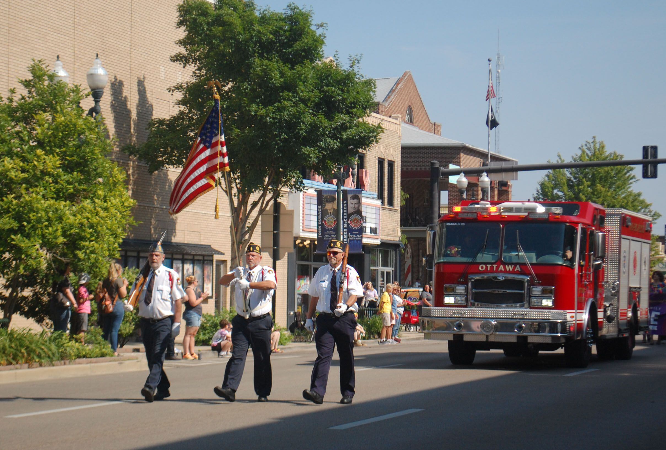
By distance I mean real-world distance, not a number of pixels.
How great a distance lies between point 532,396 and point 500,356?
321 inches

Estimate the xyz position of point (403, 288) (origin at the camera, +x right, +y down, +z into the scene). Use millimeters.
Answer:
(3009, 2736, 39105)

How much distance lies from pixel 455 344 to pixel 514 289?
1.73 m

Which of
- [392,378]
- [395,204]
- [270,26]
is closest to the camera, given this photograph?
[392,378]

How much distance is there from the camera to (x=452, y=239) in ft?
53.2

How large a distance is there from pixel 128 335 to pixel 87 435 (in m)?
12.2

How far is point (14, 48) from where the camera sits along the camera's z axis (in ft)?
68.0

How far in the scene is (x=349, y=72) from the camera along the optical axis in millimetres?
21761

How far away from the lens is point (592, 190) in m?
55.8

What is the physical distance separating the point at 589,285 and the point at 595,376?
79.6 inches

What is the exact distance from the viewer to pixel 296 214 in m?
30.2

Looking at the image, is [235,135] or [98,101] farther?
[235,135]

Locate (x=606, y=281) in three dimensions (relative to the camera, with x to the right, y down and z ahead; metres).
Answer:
(5.41, 1.12, 18.00)

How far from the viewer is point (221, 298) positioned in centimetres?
2807

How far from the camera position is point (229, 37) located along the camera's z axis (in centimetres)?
2147

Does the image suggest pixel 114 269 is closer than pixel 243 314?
No

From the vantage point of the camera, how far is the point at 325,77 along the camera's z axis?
2156 centimetres

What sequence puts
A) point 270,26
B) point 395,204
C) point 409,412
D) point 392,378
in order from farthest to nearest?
point 395,204
point 270,26
point 392,378
point 409,412

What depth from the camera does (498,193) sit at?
58492 millimetres

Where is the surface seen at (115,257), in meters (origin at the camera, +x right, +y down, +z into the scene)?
(-4.15, 0.62, 17.32)

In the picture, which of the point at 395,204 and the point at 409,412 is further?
the point at 395,204

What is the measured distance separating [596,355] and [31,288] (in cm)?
1278

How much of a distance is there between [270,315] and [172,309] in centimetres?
125
